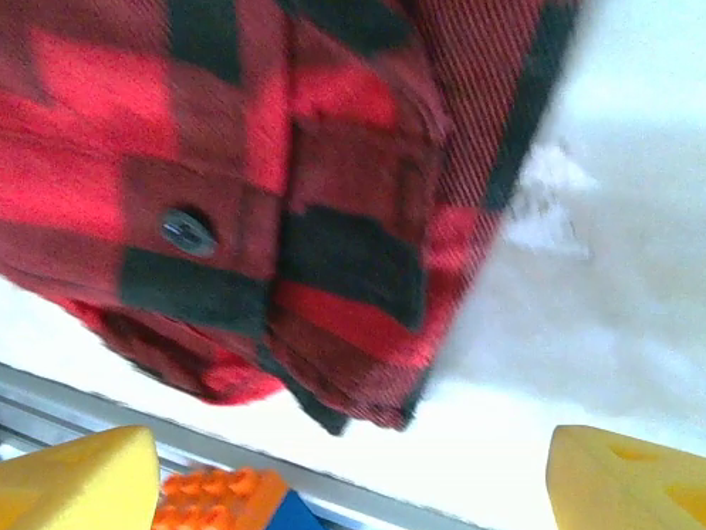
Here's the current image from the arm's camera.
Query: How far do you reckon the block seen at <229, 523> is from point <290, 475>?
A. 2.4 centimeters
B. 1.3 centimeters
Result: A. 2.4 centimeters
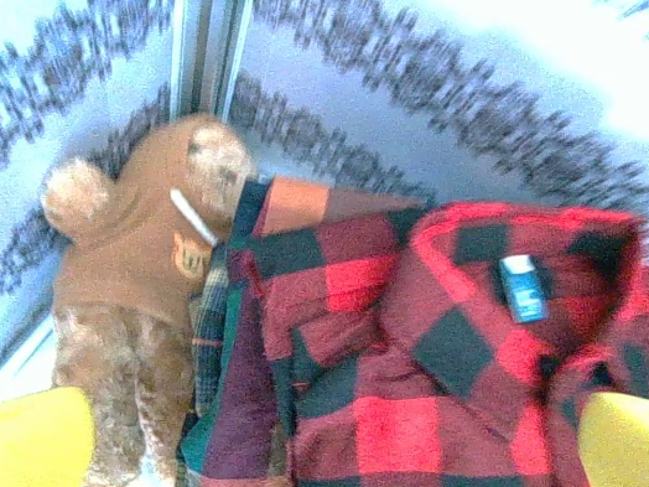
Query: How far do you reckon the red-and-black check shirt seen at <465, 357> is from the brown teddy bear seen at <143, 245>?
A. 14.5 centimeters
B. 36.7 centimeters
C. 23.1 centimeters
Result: C. 23.1 centimeters
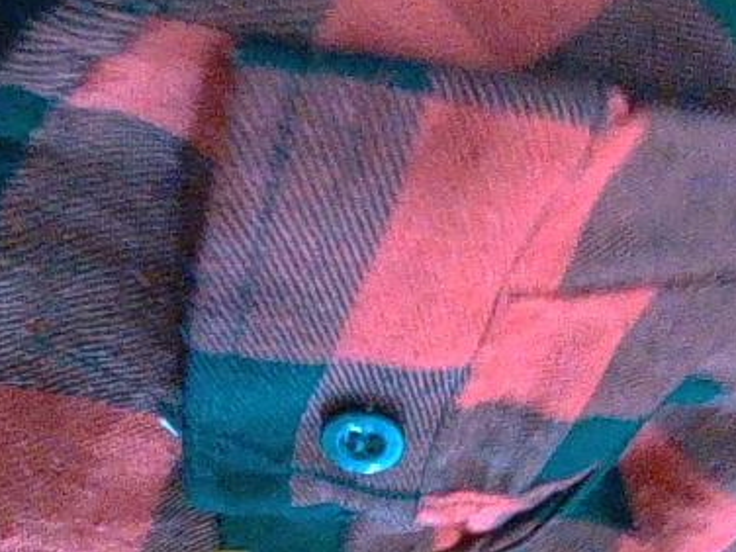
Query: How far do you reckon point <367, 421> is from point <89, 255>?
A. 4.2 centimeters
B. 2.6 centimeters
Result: A. 4.2 centimeters
